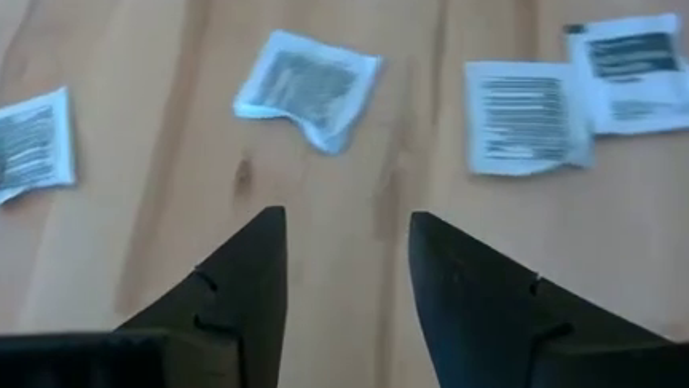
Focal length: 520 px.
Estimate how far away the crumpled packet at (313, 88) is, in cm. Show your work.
Actual size ≈ 5.9 cm
Endpoints: (253, 64), (362, 109)
Size in pixels = √((362 − 253)² + (109 − 64)²) = 118 px
Distance from the camera = focal length × actual size / size in pixels = 520 × 5.9 / 118 = 26.0 cm
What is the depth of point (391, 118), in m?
0.238
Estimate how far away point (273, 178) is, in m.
0.237
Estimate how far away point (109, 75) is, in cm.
26.9
